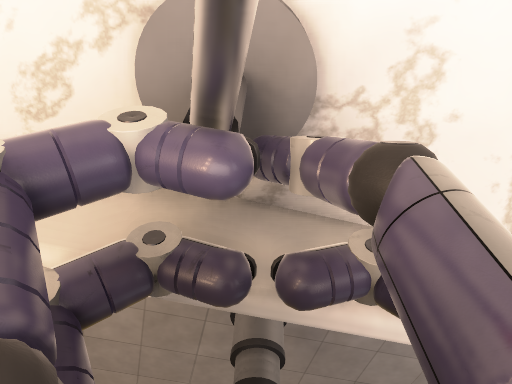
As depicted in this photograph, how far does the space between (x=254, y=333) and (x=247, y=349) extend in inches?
1.47

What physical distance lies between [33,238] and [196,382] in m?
2.28

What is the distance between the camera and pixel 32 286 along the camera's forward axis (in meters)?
0.07

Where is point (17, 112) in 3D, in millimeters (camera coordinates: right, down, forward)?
(-168, -56, 253)

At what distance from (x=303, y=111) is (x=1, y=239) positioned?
0.18 metres

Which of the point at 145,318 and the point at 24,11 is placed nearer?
the point at 24,11

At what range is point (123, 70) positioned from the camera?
23.5 cm

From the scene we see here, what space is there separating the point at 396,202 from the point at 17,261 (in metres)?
0.09

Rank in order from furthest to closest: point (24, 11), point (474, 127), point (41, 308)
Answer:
point (474, 127), point (24, 11), point (41, 308)

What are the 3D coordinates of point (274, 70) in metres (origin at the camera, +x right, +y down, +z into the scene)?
(0.011, -0.072, 0.212)

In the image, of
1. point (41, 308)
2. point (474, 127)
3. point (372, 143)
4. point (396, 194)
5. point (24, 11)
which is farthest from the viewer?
point (474, 127)

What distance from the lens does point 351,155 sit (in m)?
0.12

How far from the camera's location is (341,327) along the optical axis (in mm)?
223

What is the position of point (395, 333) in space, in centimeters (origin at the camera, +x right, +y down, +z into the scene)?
(8.7, 8.8, 22.4)

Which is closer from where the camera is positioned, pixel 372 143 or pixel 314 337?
pixel 372 143

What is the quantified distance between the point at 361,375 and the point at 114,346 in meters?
1.35

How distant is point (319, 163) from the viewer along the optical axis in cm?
14.1

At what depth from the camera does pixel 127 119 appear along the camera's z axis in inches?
5.12

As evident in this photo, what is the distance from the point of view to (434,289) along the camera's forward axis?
7.2cm

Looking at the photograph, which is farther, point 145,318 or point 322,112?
point 145,318

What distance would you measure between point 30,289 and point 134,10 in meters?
0.19

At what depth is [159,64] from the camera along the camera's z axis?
0.21 meters

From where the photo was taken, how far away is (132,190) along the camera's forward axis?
13.6 cm
